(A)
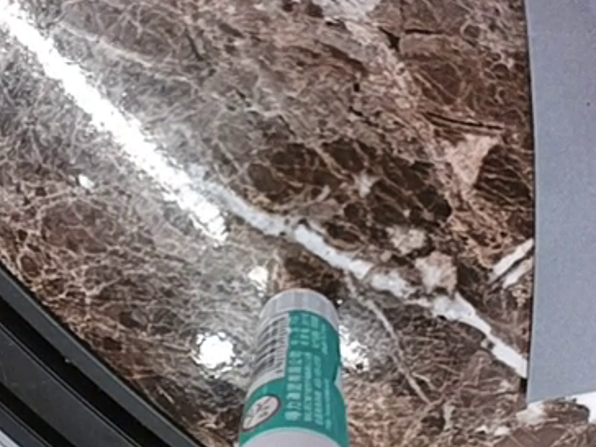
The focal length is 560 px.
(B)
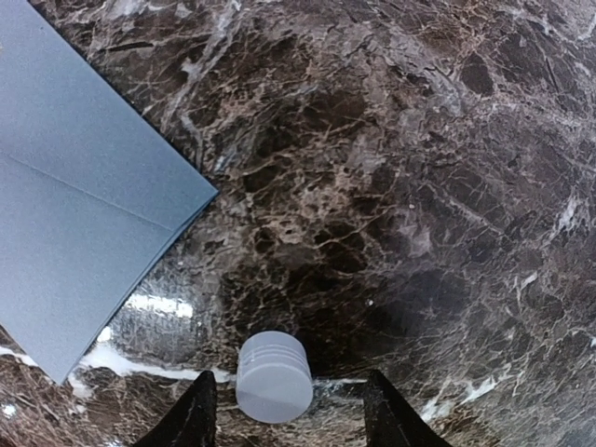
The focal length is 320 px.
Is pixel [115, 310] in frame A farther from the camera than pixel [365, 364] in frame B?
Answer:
yes
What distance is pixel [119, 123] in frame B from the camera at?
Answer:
9.1 cm
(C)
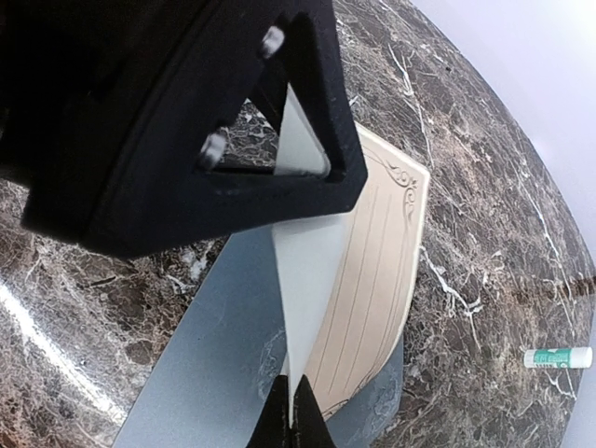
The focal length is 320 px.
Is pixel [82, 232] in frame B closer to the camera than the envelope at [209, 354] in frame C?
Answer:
yes
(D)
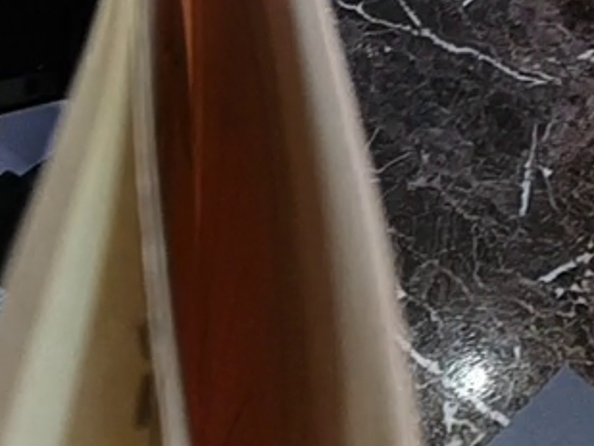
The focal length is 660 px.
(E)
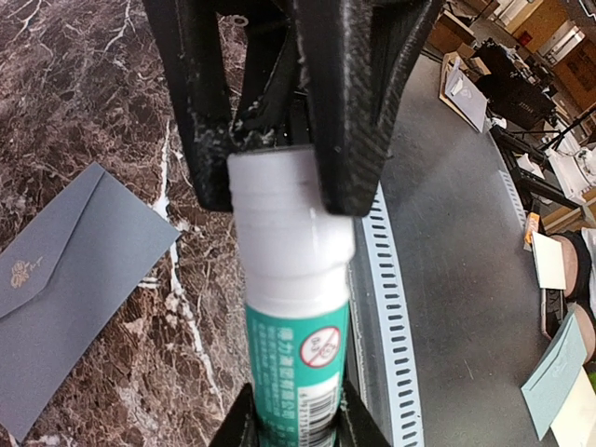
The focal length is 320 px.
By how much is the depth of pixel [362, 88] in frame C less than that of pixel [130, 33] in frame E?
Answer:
4.5 cm
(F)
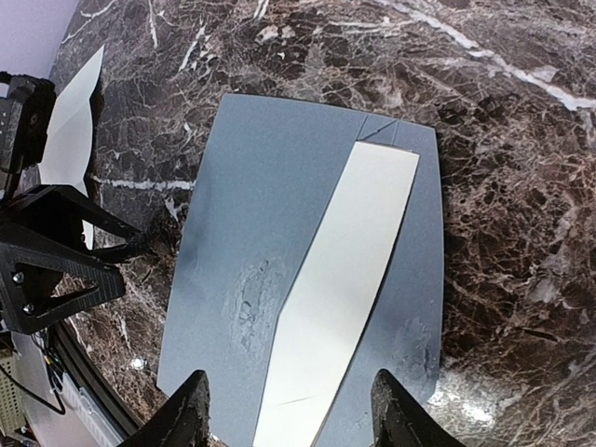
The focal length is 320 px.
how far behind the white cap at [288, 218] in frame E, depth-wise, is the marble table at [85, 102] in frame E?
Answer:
21.9 cm
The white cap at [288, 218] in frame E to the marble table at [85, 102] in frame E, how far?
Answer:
33.2 cm
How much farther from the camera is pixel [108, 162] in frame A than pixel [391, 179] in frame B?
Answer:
5.0 cm
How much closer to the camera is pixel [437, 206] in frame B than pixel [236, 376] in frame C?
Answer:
8.1 cm
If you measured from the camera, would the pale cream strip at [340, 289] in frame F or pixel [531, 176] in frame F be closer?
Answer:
pixel [531, 176] in frame F
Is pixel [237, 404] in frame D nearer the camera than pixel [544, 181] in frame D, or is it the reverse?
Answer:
pixel [237, 404] in frame D
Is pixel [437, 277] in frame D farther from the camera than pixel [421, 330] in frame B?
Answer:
yes
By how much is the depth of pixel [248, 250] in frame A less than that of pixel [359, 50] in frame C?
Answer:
15.6 cm
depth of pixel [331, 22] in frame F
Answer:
15.3 cm
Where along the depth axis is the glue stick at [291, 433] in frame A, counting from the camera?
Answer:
10.2 cm
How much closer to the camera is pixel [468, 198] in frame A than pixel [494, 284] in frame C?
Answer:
14.9 cm
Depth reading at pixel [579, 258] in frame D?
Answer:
40.9 cm
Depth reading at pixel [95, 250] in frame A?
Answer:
15.9 cm
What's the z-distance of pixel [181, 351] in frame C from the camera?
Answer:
17.8 cm
